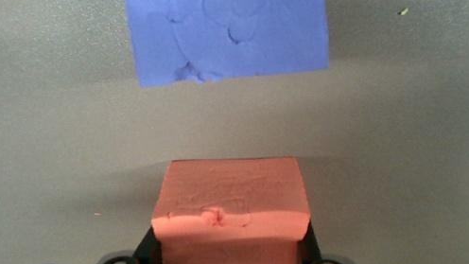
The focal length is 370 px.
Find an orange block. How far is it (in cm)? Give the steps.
Location: (231, 219)
Edge pixels: (162, 245), (296, 245)
Span in pixels = 296 - 162 = 134 px
Real span ≈ 5.0 cm
Distance from the camera = focal length × real span / span in pixels = 370 × 5.0 / 134 = 13.8 cm
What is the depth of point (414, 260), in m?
0.204
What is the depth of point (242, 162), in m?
0.180
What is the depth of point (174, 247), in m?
0.134
